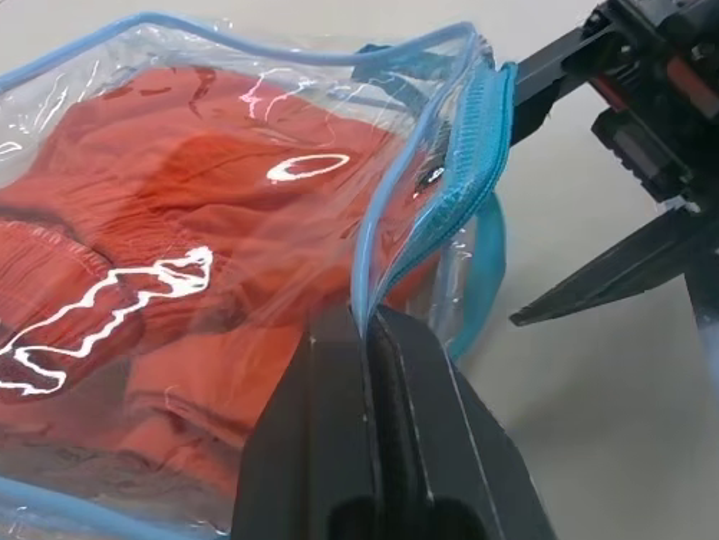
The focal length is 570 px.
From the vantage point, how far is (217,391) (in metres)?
0.129

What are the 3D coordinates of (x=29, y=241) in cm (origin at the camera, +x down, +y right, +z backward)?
(-0.8, -9.6, -15.8)

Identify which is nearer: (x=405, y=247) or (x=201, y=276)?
(x=405, y=247)

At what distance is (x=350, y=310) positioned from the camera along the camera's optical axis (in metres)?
0.087

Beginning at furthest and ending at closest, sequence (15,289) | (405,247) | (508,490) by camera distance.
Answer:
(15,289) → (405,247) → (508,490)

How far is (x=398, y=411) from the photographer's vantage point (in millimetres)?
66

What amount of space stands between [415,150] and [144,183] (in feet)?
0.310

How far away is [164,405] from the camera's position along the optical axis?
12.8cm

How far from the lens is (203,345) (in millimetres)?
138

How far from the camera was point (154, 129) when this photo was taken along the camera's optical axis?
188 mm

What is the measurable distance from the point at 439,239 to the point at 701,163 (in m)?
0.115

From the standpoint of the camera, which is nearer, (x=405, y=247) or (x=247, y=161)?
(x=405, y=247)

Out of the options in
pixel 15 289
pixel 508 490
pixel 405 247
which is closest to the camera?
pixel 508 490

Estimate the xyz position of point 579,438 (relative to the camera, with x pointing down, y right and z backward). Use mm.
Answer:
(62, 80, -208)

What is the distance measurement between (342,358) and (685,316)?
0.244 metres

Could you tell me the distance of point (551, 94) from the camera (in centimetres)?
18.4

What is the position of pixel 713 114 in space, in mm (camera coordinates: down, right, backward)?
(-45, 102, -169)

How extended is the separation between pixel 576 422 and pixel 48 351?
7.03 inches

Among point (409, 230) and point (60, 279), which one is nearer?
point (409, 230)

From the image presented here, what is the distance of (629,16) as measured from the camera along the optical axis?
6.78 inches

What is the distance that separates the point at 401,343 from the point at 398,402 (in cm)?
1.1

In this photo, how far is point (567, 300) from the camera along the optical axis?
0.174 metres
